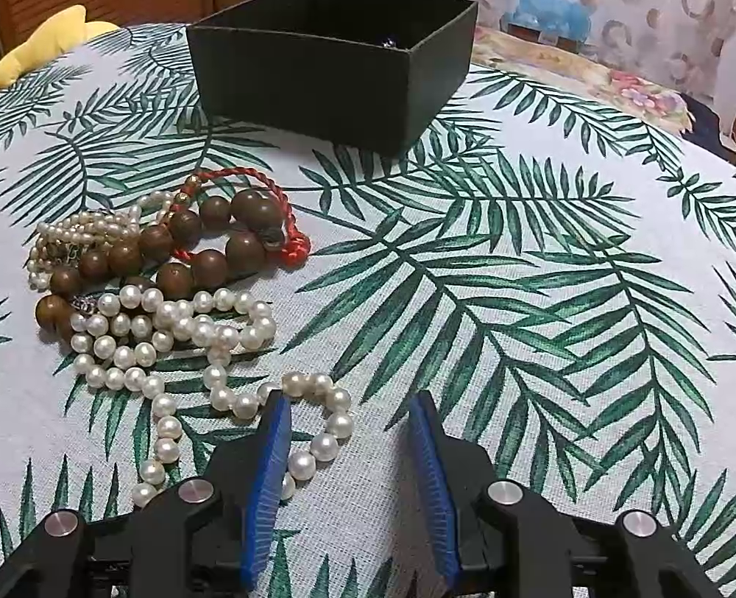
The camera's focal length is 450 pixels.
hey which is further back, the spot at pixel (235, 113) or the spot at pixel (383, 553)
The spot at pixel (235, 113).

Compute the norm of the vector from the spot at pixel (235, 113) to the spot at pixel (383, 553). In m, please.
Roughly 0.225 m.

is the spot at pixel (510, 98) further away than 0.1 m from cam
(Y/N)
Y.

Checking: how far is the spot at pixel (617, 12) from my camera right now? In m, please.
Roughly 1.426 m.

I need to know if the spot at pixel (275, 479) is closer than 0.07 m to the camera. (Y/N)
N.

